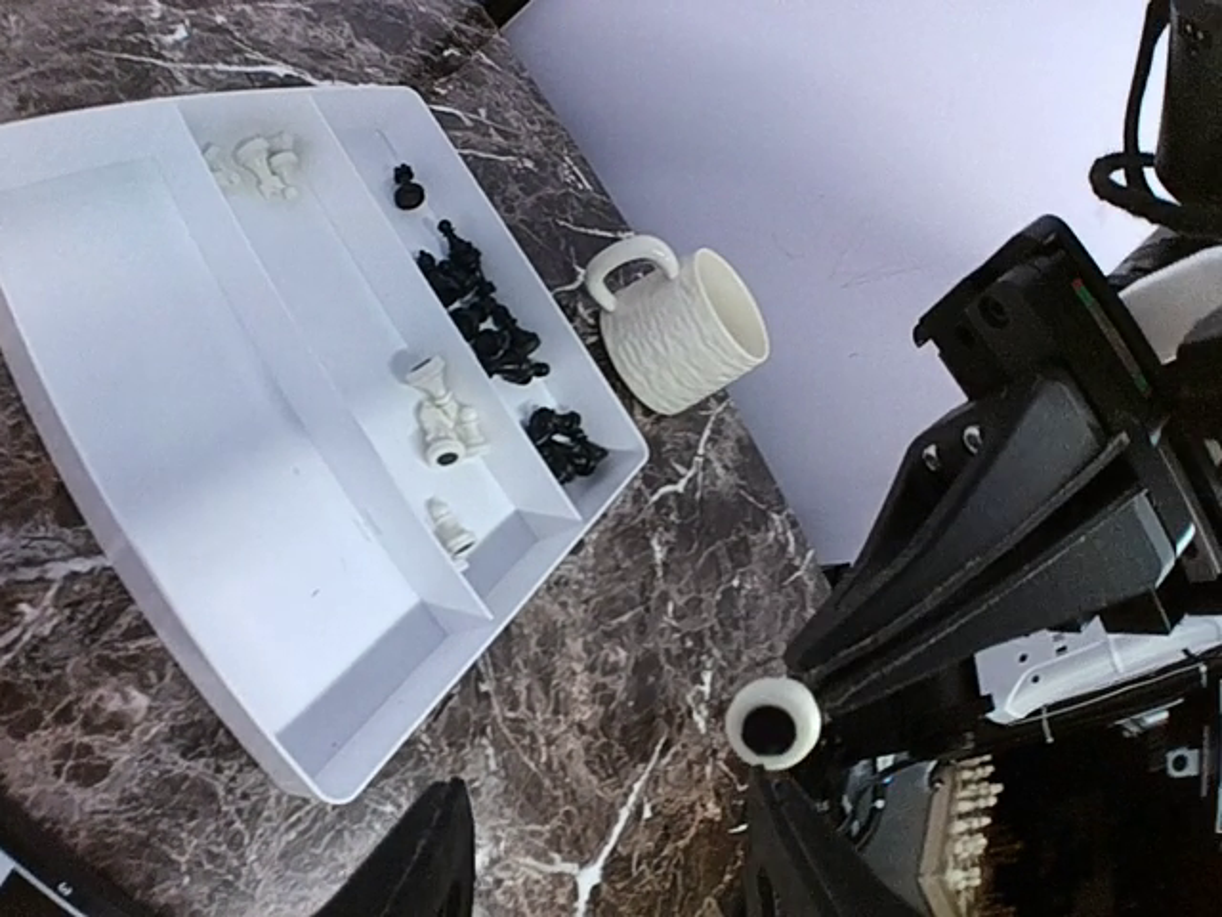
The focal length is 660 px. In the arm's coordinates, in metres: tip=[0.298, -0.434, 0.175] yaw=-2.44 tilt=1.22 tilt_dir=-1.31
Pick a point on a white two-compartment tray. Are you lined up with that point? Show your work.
White two-compartment tray: at (210, 344)
Where the gripper would land if lowered vertically: (249, 802)
Gap right in the picture ≈ -0.061 m
Gap up in the picture ≈ 0.163 m
Picture right, in the arm's axes = (cos(yaw), sin(yaw)) = (cos(-2.44), sin(-2.44)) = (-0.764, -0.645)
Picture up, in the arm's axes = (-sin(yaw), cos(yaw)) = (0.645, -0.764)
Move = gap right × picture right + gap up × picture up = -0.061 × (-0.764, -0.645) + 0.163 × (0.645, -0.764) = (0.152, -0.085) m
Target = tip + move = (0.298, -0.434) + (0.152, -0.085) = (0.450, -0.519) m
Length of the move = √(0.152² + (-0.085)²) = 0.174 m
Lined up (within 0.02 m)? 0.174 ≥ 0.02, so no
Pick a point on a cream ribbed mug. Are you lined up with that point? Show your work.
Cream ribbed mug: at (684, 333)
Where the gripper would land if lowered vertically: (249, 802)
Gap right in the picture ≈ 0.183 m
Gap up in the picture ≈ 0.298 m
Picture right, in the arm's axes = (cos(yaw), sin(yaw)) = (cos(-2.44), sin(-2.44)) = (-0.764, -0.645)
Picture up, in the arm's axes = (-sin(yaw), cos(yaw)) = (0.645, -0.764)
Move = gap right × picture right + gap up × picture up = 0.183 × (-0.764, -0.645) + 0.298 × (0.645, -0.764) = (0.052, -0.346) m
Target = tip + move = (0.298, -0.434) + (0.052, -0.346) = (0.350, -0.780) m
Length of the move = √(0.052² + (-0.346)²) = 0.350 m
Lined up (within 0.02 m)? 0.350 ≥ 0.02, so no
